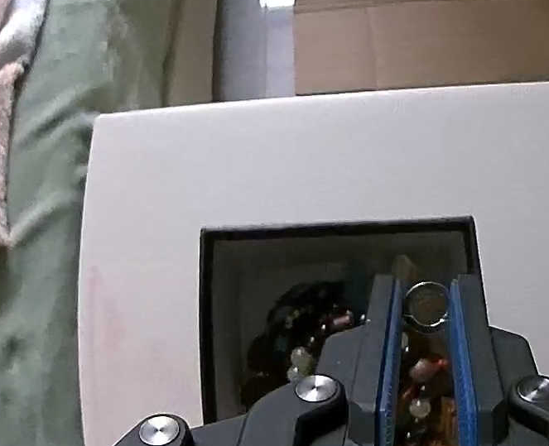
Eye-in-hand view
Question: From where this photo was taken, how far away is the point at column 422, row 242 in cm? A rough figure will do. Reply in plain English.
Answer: That's 18 cm.

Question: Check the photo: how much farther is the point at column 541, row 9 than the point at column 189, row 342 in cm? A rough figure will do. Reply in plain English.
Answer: by 51 cm

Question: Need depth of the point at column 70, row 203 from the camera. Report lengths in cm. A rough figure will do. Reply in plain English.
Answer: Roughly 28 cm from the viewpoint.

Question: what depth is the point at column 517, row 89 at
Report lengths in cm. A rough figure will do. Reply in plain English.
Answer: Somewhere near 24 cm.

